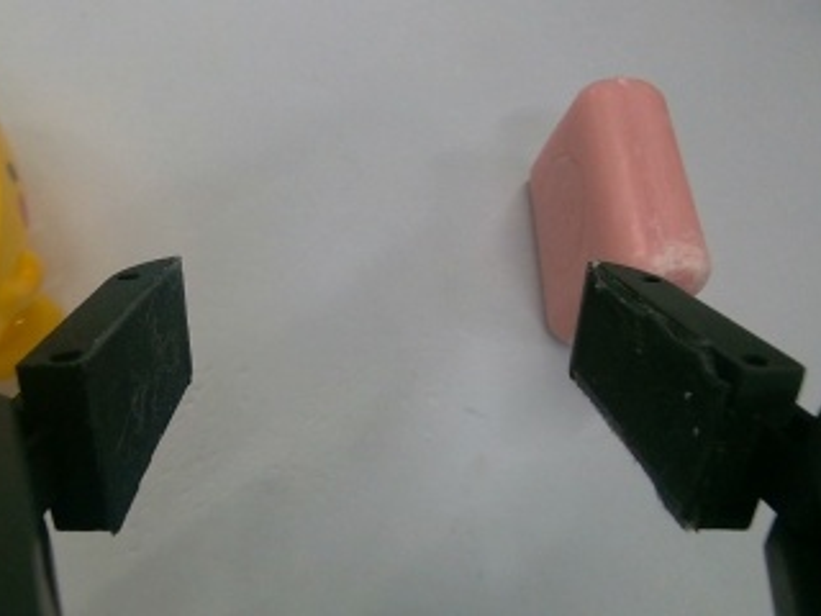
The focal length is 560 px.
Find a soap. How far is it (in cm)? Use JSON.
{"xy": [609, 186], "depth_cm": 16.5}
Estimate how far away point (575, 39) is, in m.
0.26
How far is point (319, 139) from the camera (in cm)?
22.7
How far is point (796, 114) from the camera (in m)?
0.26
